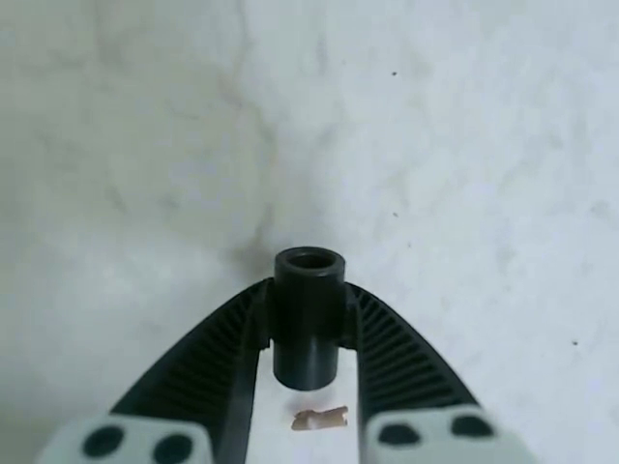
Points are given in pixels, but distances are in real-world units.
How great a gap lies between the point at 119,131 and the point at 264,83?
43mm

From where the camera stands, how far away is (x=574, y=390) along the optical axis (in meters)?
0.154

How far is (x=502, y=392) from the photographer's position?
153mm

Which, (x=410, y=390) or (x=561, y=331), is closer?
(x=410, y=390)

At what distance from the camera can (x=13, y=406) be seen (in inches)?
5.85

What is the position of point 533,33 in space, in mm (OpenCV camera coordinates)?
(59, -55, 120)

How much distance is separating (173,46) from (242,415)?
0.095 metres

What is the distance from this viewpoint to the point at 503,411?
156 mm

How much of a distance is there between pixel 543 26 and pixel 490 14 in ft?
0.050

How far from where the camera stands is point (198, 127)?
12.4 centimetres

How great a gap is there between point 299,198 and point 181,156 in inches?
1.43

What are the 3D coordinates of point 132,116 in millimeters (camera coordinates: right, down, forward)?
(-52, -33, 123)

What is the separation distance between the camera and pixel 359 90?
123 mm

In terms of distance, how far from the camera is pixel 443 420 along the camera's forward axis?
0.076 m

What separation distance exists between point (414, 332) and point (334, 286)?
23mm

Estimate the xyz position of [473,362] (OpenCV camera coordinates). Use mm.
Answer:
(53, 45, 150)

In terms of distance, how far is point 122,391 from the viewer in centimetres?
14.9

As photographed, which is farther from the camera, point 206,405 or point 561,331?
point 561,331

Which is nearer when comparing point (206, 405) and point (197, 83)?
point (206, 405)

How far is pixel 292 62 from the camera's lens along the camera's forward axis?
12.0 cm

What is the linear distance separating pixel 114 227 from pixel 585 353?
16.0 centimetres
